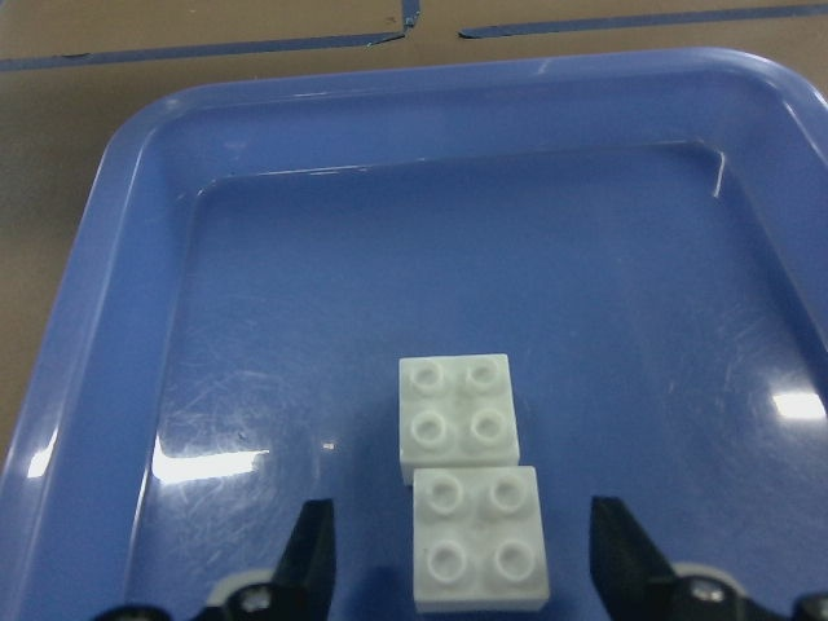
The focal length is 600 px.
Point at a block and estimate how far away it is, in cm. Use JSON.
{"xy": [479, 529], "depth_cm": 15.0}
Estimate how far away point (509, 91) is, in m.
0.237
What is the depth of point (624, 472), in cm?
17.5
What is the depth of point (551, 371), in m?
0.195
